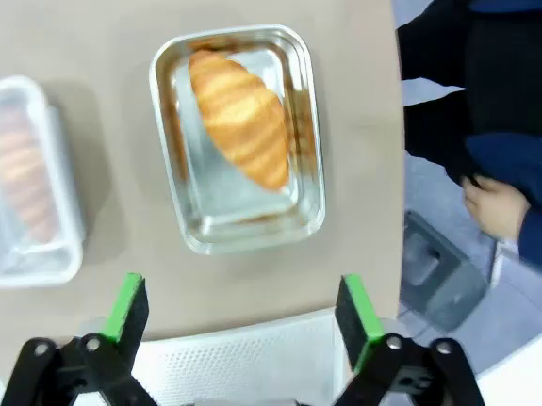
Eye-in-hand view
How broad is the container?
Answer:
13.0 centimeters
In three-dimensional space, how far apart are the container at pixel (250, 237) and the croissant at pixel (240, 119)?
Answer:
10.7 centimeters
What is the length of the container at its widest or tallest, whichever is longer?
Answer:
18.7 centimeters
